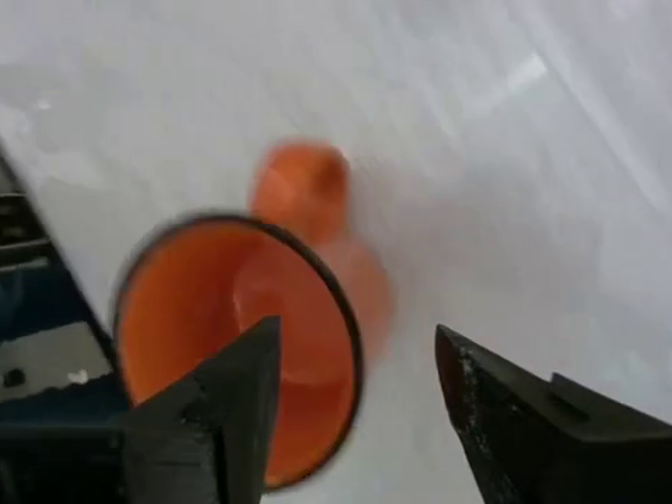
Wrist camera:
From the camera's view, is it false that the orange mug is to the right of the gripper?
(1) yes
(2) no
1
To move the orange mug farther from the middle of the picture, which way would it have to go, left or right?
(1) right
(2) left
2
